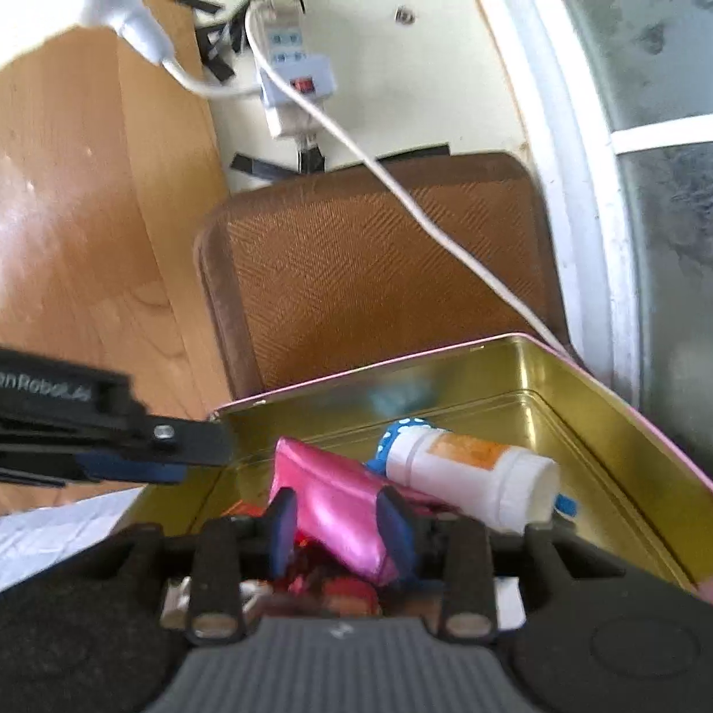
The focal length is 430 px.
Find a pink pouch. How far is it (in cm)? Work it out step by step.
Position in the image: (335, 491)
Edges: (329, 550), (367, 469)
Size in pixels = sqrt((367 - 329)^2 + (550 - 469)^2) = 89 px
True size: about 4.8 cm
Depth = focal length * true size / size in pixels = 430 * 4.8 / 89 = 23.2 cm
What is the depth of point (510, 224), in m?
0.395
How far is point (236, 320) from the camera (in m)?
0.398
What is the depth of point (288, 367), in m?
0.418
